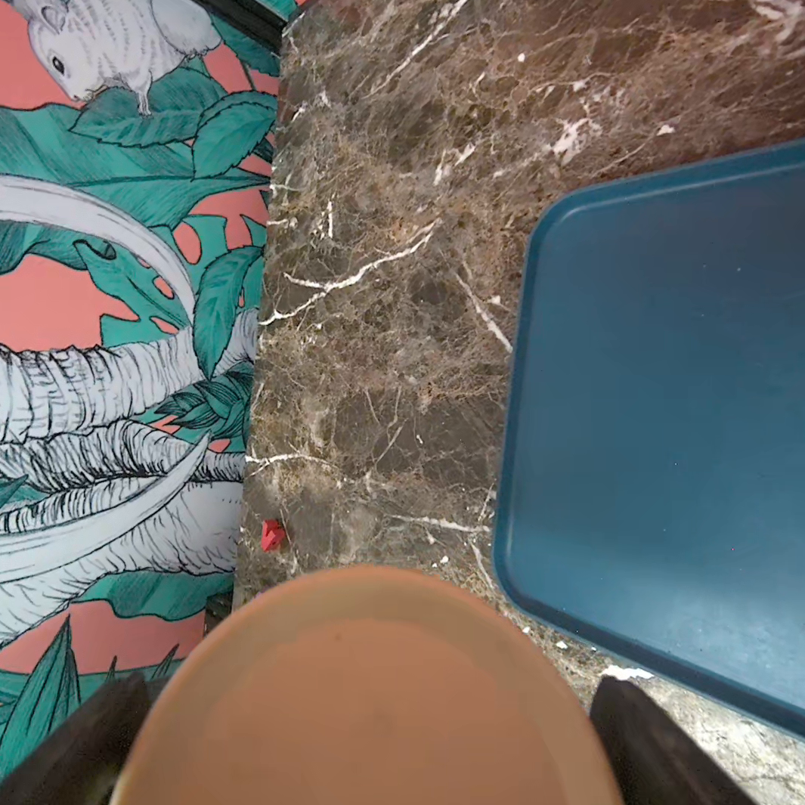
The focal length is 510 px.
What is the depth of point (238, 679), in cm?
8.1
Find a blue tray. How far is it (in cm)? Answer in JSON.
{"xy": [744, 527], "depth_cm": 26.7}
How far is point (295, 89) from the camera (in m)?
0.61
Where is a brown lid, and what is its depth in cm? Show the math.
Pixel: (366, 712)
Edge pixels: (154, 706), (580, 706)
Size in the image = 580 - 154 = 426 px
Real size ~ 6.5 cm
Depth = focal length * real size / size in the image = 510 * 6.5 / 426 = 7.8 cm
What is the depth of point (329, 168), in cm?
55.0
